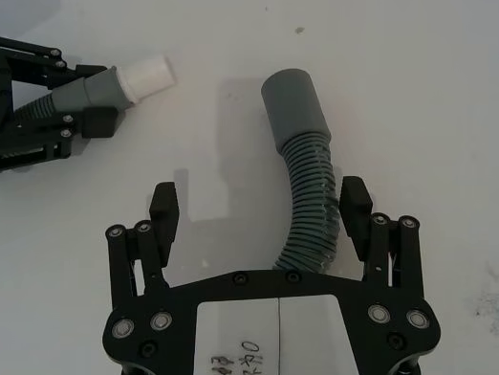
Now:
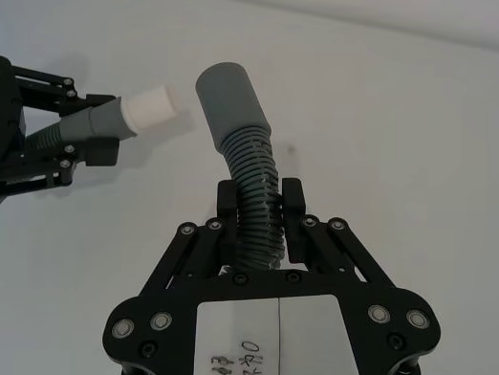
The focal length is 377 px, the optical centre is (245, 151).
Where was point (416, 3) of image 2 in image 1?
out of view
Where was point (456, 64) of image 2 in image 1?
out of view
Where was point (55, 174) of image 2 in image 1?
moved
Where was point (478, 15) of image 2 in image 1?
out of view
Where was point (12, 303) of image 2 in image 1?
out of view
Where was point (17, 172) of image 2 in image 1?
moved
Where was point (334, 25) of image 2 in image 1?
out of view
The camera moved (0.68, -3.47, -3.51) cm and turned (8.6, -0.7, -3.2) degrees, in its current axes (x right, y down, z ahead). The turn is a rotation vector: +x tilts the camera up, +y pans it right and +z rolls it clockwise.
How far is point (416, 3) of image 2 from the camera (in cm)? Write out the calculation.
Same point in image 1: out of view, so can't triangulate
Estimated depth: about 29.9 cm
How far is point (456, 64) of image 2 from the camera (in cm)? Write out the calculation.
Same point in image 1: out of view, so can't triangulate
Estimated depth: about 28.1 cm
